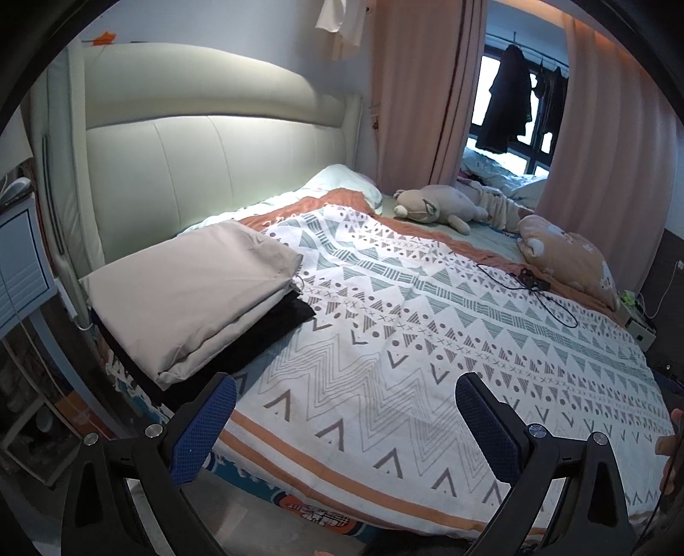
**Question:** Range to the spot at (521, 371)? [cm] Spell it out.
**Answer:** Forty-one centimetres.

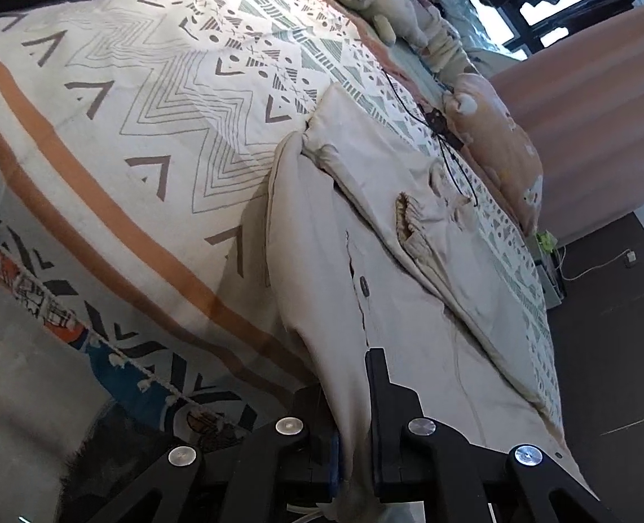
**Question:** Range to the spot at (278, 439)? [cm] Spell it out.
**Answer:** Eight centimetres.

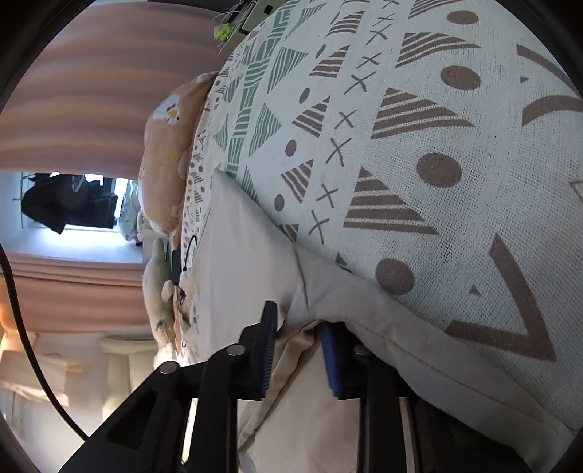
**Question:** Range to the spot at (152, 334)? [cm] Spell it out.
**Answer:** One hundred fifty-two centimetres.

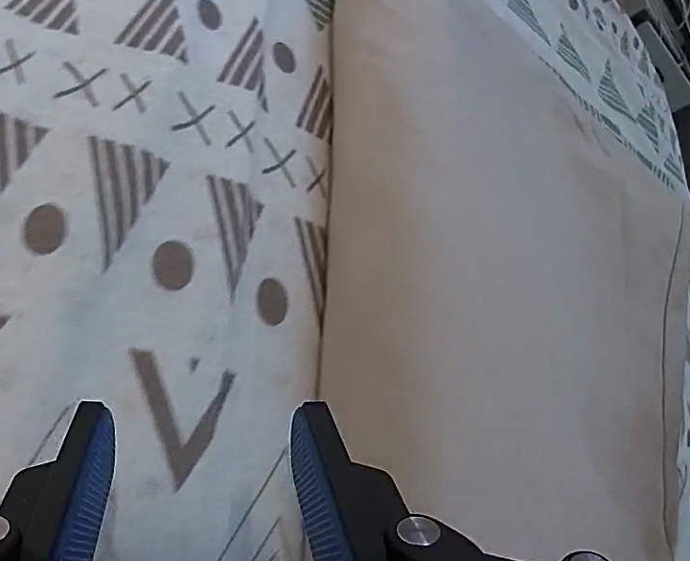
**Question:** Range to the spot at (94, 486)? [cm] Spell it out.
**Answer:** Nine centimetres.

